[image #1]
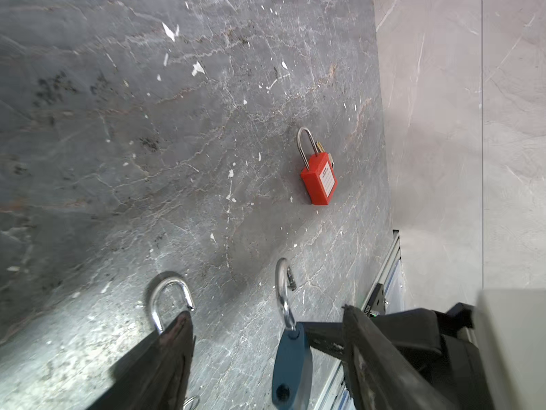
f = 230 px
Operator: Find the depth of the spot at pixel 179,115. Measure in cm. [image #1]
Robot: About 14.7 cm.
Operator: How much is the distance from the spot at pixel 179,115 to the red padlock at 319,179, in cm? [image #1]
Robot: About 15.6 cm.
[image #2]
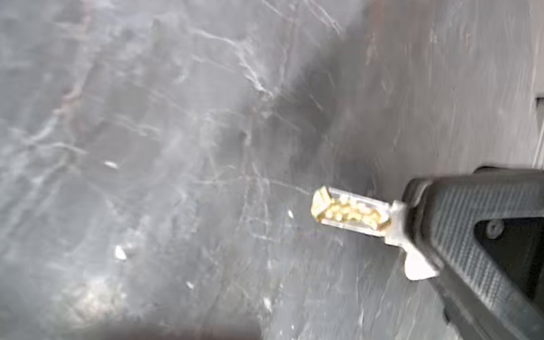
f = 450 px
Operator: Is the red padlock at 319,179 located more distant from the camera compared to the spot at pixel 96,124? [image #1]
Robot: Yes.
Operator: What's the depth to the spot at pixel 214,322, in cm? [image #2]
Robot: About 10.9 cm.
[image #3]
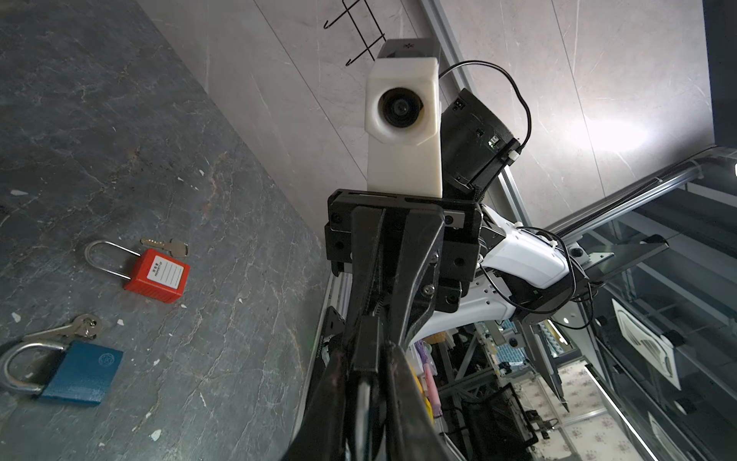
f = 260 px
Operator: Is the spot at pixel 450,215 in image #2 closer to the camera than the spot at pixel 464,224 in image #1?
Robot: Yes.
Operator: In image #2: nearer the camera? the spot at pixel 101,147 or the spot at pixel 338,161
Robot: The spot at pixel 101,147.
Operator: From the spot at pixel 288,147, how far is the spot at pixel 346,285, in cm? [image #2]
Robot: About 5.8 cm.
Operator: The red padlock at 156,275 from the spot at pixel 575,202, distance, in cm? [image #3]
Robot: About 87.4 cm.
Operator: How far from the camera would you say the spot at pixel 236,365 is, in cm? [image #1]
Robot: About 18.9 cm.
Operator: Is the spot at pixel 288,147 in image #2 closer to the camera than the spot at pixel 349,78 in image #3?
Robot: Yes.
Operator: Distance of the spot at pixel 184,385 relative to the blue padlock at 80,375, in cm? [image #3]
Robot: About 8.7 cm.
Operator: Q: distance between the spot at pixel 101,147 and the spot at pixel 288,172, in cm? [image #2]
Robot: About 5.7 cm.
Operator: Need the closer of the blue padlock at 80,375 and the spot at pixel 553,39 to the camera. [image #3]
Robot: The blue padlock at 80,375.
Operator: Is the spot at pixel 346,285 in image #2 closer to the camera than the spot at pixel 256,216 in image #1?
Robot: Yes.
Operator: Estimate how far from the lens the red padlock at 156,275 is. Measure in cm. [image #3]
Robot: About 26.4 cm.
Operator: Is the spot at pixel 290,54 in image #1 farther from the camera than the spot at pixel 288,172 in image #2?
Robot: Yes.
